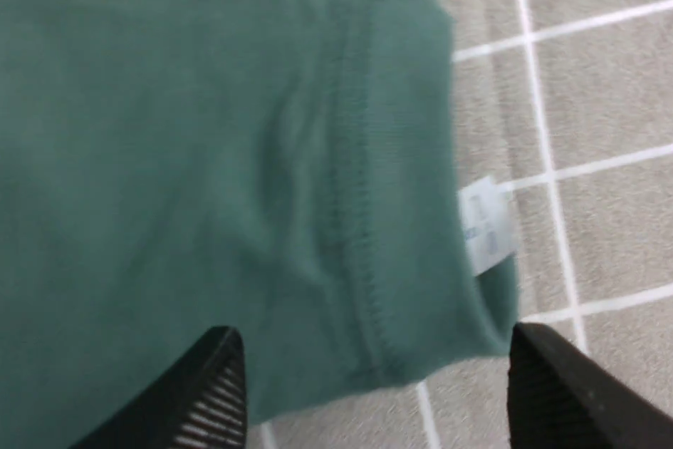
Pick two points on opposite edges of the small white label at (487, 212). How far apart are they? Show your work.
Real size ≈ 2.5 cm
Edges: (482, 178), (496, 264)
Apparent size = sqrt((496 - 482)^2 + (264 - 178)^2) = 87 px
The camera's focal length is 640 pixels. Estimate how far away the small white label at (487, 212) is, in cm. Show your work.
Depth = focal length * real size / apparent size = 640 * 2.5 / 87 = 18.4 cm
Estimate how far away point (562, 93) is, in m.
0.18
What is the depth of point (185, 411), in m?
0.09
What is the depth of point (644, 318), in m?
0.19
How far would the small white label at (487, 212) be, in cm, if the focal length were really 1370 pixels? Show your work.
Depth = focal length * real size / apparent size = 1370 * 2.5 / 87 = 39.4 cm
